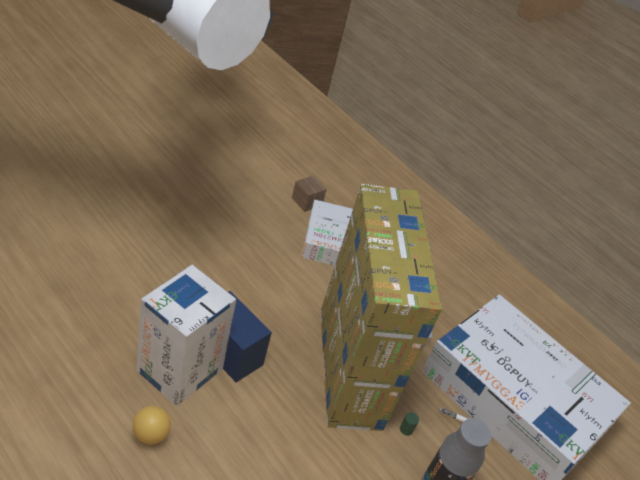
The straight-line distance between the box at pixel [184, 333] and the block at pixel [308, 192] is 37 centimeters.
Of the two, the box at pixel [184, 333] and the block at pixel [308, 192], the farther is the block.
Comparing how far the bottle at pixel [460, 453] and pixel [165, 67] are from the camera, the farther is pixel [165, 67].
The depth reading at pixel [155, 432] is 77 centimeters.
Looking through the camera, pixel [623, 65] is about 328 centimeters away.
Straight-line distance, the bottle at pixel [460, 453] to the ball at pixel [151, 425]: 30 centimeters.
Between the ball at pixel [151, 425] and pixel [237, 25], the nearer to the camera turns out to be pixel [237, 25].
